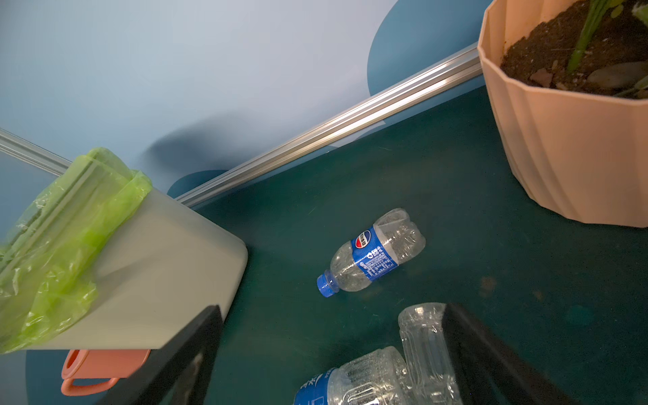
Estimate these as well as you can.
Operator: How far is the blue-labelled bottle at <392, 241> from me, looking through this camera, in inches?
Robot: 11.1 inches
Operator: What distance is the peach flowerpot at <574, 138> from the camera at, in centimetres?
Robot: 14.7 centimetres
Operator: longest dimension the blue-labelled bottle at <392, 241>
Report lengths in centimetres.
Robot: 15.5 centimetres
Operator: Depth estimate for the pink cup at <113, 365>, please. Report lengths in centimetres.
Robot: 47.8 centimetres
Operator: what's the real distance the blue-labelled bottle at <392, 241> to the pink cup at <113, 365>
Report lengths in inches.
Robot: 24.9 inches
